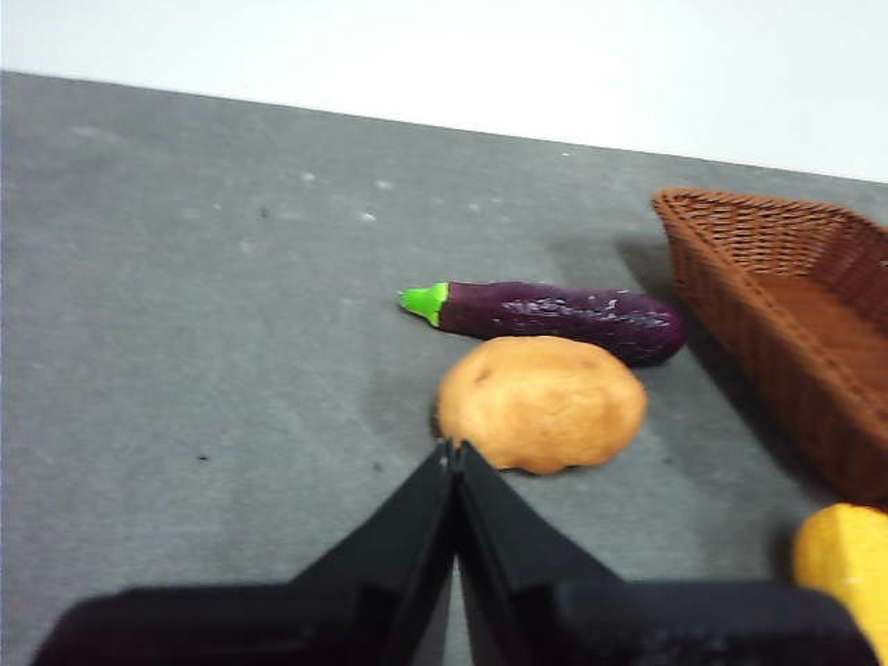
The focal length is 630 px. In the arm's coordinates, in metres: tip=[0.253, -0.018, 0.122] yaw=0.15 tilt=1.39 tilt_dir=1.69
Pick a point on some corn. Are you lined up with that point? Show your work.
Corn: at (848, 564)
Going straight down, the gripper lands: below the image
Offset right in the image ≈ 0.161 m
Offset up in the image ≈ 0.057 m
Image right, in the arm's axes = (cos(yaw), sin(yaw)) = (cos(0.15), sin(0.15)) = (0.989, 0.149)
Image up, in the arm's axes = (-sin(yaw), cos(yaw)) = (-0.149, 0.989)
Move = offset right × image right + offset up × image up = 0.161 × (0.989, 0.149) + 0.057 × (-0.149, 0.989) = (0.151, 0.080) m
New position = tip + move = (0.253, -0.018) + (0.151, 0.080) = (0.404, 0.062) m
Length of the move = √(0.151² + 0.080²) = 0.171 m
Lined up (within 0.02 m)? 0.171 ≥ 0.02, so no
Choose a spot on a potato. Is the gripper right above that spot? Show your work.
Potato: at (541, 403)
Going straight down, the gripper lands: below the image
Offset right in the image ≈ 0.048 m
Offset up in the image ≈ 0.112 m
Image right, in the arm's axes = (cos(yaw), sin(yaw)) = (cos(0.15), sin(0.15)) = (0.989, 0.149)
Image up, in the arm's axes = (-sin(yaw), cos(yaw)) = (-0.149, 0.989)
Move = offset right × image right + offset up × image up = 0.048 × (0.989, 0.149) + 0.112 × (-0.149, 0.989) = (0.031, 0.118) m
New position = tip + move = (0.253, -0.018) + (0.031, 0.118) = (0.284, 0.100) m
Length of the move = √(0.031² + 0.118²) = 0.122 m
Lined up (within 0.02 m)? 0.122 ≥ 0.02, so no
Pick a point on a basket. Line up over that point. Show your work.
Basket: at (791, 335)
Going straight down, the gripper lands: below the image
Offset right in the image ≈ 0.181 m
Offset up in the image ≈ 0.174 m
Image right, in the arm's axes = (cos(yaw), sin(yaw)) = (cos(0.15), sin(0.15)) = (0.989, 0.149)
Image up, in the arm's axes = (-sin(yaw), cos(yaw)) = (-0.149, 0.989)
Move = offset right × image right + offset up × image up = 0.181 × (0.989, 0.149) + 0.174 × (-0.149, 0.989) = (0.153, 0.199) m
New position = tip + move = (0.253, -0.018) + (0.153, 0.199) = (0.406, 0.181) m
Length of the move = √(0.153² + 0.199²) = 0.251 m
Lined up to begin with (within 0.02 m)? 0.251 ≥ 0.02, so no
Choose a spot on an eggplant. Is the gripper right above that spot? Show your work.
Eggplant: at (557, 310)
Going straight down, the gripper lands: below the image
Offset right in the image ≈ 0.073 m
Offset up in the image ≈ 0.218 m
Image right, in the arm's axes = (cos(yaw), sin(yaw)) = (cos(0.15), sin(0.15)) = (0.989, 0.149)
Image up, in the arm's axes = (-sin(yaw), cos(yaw)) = (-0.149, 0.989)
Move = offset right × image right + offset up × image up = 0.073 × (0.989, 0.149) + 0.218 × (-0.149, 0.989) = (0.040, 0.226) m
New position = tip + move = (0.253, -0.018) + (0.040, 0.226) = (0.293, 0.208) m
Length of the move = √(0.040² + 0.226²) = 0.230 m
Lined up (within 0.02 m)? 0.230 ≥ 0.02, so no
